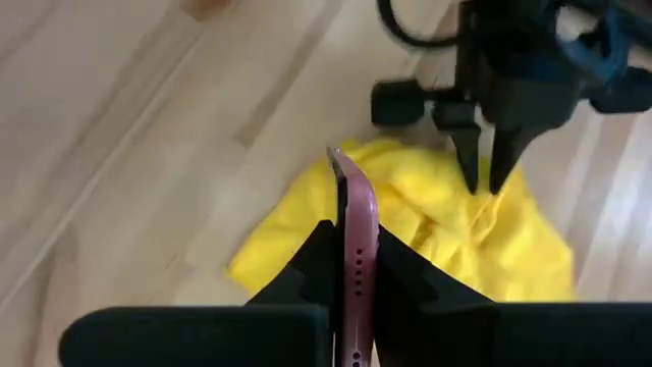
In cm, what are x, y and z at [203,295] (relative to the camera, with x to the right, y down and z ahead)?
(-9.8, 8.8, 26.5)

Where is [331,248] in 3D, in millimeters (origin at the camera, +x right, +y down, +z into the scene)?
(2, 16, 85)

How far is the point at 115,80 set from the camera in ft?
0.93

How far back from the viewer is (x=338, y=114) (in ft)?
1.00

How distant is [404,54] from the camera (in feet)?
1.06

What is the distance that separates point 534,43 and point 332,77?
6.66 inches

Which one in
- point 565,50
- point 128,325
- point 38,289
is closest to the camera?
point 128,325

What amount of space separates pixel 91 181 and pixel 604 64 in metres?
0.36

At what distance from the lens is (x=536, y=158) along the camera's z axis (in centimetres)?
32.1

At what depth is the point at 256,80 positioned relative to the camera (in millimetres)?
300

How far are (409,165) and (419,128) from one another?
5.3cm

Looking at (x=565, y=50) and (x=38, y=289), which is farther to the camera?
(x=38, y=289)

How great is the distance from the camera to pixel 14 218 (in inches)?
10.16

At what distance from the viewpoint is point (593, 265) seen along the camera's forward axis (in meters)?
0.31

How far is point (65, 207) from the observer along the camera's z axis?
0.26m

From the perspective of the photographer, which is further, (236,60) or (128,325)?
(236,60)

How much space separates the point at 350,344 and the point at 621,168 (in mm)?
391

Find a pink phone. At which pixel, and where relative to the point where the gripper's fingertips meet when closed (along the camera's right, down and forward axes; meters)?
[356,254], offset (-0.004, -0.003, -0.033)
